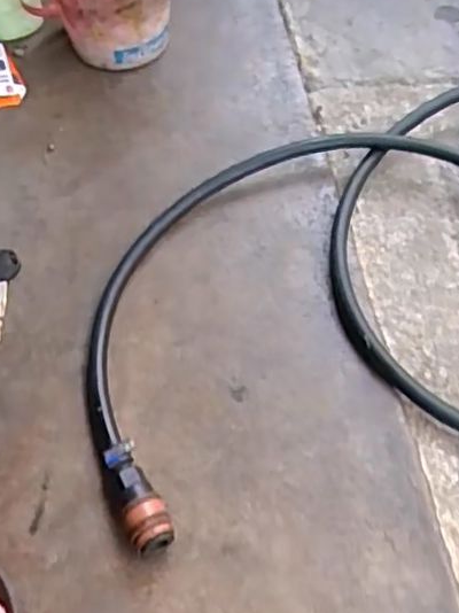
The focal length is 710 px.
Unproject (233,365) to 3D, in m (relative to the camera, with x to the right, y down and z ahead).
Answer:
(0.003, 0.043, 0.534)

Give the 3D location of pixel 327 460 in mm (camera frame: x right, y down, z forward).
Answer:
(66, 103, 486)

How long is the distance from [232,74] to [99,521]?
44.6cm

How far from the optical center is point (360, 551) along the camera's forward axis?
45.8 centimetres

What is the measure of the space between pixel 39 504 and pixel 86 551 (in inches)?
1.80

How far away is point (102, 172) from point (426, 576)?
0.419 m

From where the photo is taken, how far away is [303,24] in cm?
75.4

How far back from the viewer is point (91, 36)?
666mm

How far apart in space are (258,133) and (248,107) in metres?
0.036

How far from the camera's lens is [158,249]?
23.19 inches

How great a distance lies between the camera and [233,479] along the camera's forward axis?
0.486 metres

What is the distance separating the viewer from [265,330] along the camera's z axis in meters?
0.548

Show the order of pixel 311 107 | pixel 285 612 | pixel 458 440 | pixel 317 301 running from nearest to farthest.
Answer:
pixel 285 612
pixel 458 440
pixel 317 301
pixel 311 107

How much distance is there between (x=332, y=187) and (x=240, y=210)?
8.4 cm

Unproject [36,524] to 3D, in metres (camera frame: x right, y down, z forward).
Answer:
(-0.127, 0.141, 0.479)

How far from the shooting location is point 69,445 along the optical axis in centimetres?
50.8

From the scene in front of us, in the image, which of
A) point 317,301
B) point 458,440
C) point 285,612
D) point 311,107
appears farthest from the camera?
point 311,107

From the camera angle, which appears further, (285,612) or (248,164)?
(248,164)

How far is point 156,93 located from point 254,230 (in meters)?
0.195

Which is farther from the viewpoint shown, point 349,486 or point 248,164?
point 248,164

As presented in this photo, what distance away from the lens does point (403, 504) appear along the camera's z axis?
47.1 cm

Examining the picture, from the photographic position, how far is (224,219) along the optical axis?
609mm

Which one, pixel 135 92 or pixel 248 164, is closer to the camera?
pixel 248 164
